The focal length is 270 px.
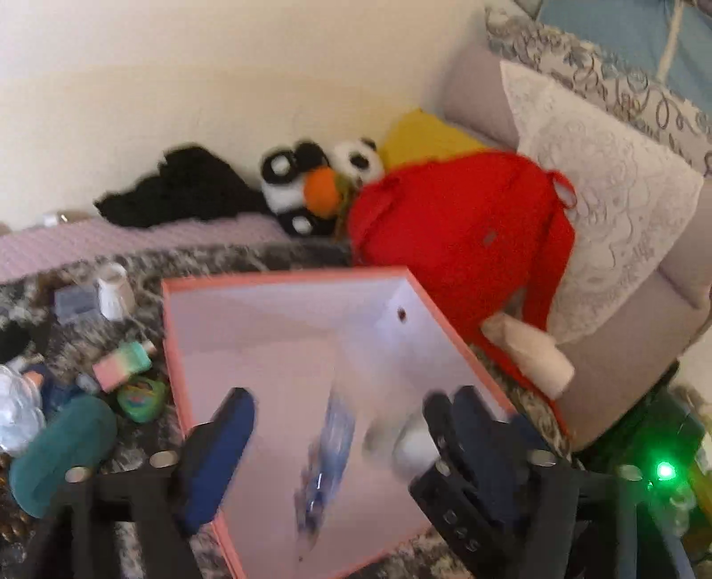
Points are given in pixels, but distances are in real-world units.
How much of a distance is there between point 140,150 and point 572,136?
987mm

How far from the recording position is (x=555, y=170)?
0.564 m

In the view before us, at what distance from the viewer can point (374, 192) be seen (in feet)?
1.910

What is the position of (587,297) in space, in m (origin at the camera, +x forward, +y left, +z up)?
(0.553, -0.534, -0.004)

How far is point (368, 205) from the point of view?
0.580m

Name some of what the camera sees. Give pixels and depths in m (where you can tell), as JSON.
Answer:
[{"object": "green toy", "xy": [143, 399], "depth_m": 0.277}, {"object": "small white cup", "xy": [115, 292], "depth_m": 0.331}, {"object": "pink-and-green block", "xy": [120, 363], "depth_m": 0.283}, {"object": "teal pouch", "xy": [62, 450]}]

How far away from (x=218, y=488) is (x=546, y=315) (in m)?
0.731

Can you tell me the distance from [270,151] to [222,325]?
0.518 m

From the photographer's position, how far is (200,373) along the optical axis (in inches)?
13.44

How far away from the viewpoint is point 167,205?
55.3 centimetres

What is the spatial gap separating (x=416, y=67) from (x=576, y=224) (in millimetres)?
599

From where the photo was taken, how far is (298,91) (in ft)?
1.989

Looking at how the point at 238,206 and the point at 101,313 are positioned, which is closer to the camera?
the point at 101,313

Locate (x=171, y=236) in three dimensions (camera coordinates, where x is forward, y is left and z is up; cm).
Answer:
(52.4, 36.1, 11.8)

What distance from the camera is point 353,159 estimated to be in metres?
0.689

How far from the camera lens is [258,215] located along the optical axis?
67.8 centimetres

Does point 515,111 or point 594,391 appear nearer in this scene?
point 594,391

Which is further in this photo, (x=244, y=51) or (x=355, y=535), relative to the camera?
(x=244, y=51)
